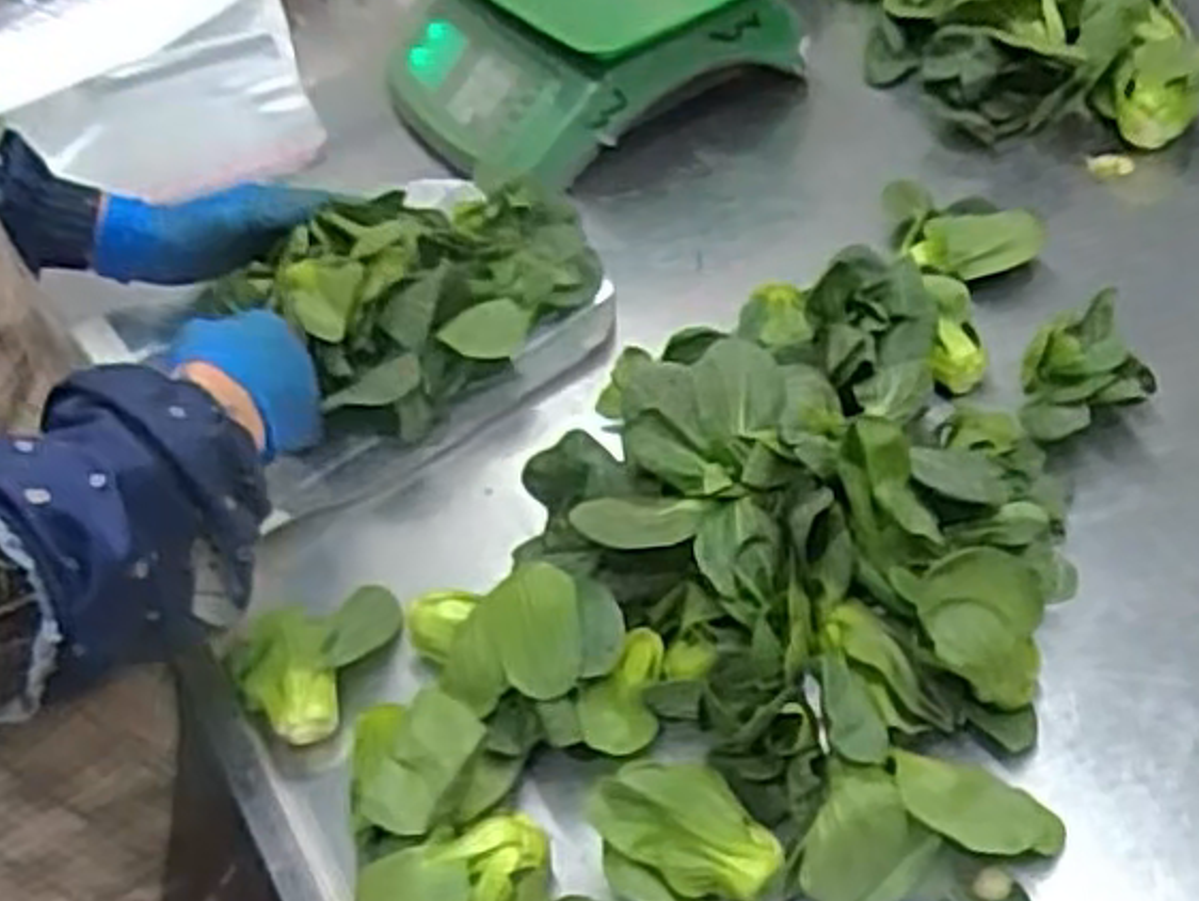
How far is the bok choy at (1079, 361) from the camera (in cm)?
80.9
